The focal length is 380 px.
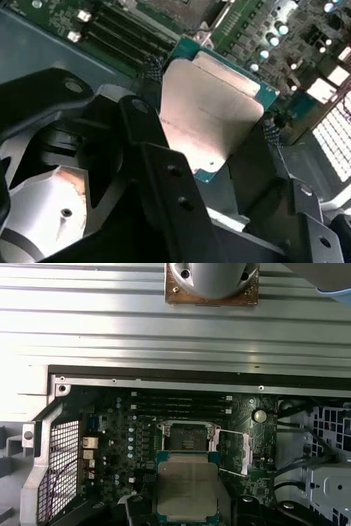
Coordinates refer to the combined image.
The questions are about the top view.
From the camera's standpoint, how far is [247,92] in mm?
144

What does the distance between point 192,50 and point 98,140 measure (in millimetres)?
53

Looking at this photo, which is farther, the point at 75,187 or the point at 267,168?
the point at 75,187

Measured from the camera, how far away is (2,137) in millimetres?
78

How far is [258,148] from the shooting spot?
142 mm

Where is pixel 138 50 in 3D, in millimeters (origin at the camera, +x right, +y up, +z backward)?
(-33, 73, -341)

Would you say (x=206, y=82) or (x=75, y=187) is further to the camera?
(x=75, y=187)

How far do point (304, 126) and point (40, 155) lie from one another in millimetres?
300

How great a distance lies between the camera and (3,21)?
1.029 ft

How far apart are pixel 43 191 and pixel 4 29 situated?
17.4 centimetres

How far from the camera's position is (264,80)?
35.7 centimetres

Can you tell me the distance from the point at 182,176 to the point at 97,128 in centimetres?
3.1

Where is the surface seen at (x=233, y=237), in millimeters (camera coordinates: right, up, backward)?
(13, -25, -86)

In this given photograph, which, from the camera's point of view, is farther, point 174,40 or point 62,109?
point 174,40

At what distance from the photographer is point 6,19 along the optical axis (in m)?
0.317

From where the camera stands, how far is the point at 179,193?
0.080 m

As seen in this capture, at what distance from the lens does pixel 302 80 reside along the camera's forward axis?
1.159ft
